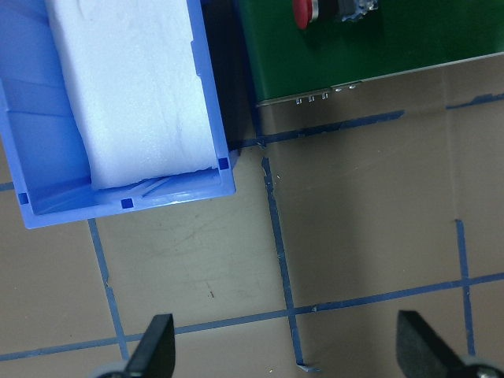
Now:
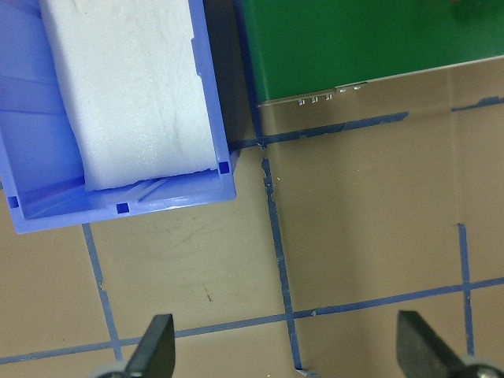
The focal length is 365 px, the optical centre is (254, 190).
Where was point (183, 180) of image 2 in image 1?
[185, 178]
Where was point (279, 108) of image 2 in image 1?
[277, 108]
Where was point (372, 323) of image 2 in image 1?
[373, 318]
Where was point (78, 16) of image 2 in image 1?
[84, 23]
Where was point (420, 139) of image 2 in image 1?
[417, 137]
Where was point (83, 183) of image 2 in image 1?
[89, 182]
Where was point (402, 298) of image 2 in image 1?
[401, 294]
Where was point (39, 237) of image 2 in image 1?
[48, 235]
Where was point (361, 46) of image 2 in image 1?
[355, 47]
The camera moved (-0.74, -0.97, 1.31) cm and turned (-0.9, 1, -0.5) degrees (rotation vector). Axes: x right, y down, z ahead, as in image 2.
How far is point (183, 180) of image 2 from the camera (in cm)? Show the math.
Same point in image 1: (185, 178)
Lens distortion: small
Without the rotation = (185, 178) rotated by (0.9, -1, 0.5) degrees = (178, 172)
Shift in y = 172 - 180 = -8 px, too small to triangulate
Depth: about 39.7 cm
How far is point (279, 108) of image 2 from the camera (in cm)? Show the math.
Same point in image 1: (277, 108)
Lens distortion: small
Without the rotation = (277, 108) rotated by (0.9, -1, 0.5) degrees = (271, 102)
Shift in x = 271 - 279 = -8 px, too small to triangulate
Depth: about 44.9 cm
